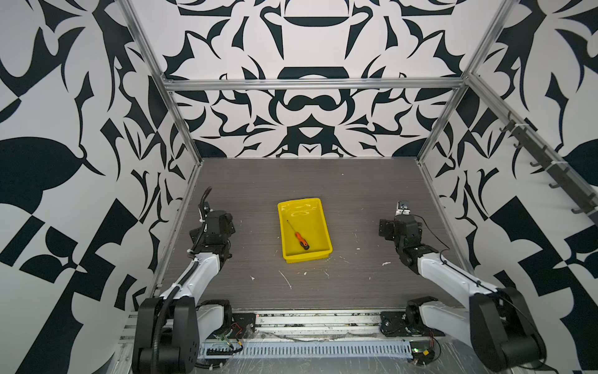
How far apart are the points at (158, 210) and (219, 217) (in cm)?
42.7
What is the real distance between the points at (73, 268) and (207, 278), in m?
0.347
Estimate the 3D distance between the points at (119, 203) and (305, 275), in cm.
66.1
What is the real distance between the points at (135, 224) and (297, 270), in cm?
59.7
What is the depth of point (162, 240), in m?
0.951
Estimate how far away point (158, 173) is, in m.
0.951
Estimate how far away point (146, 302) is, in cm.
42.9
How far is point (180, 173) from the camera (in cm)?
113.1
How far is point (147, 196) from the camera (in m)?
0.888
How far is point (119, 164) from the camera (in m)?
0.747
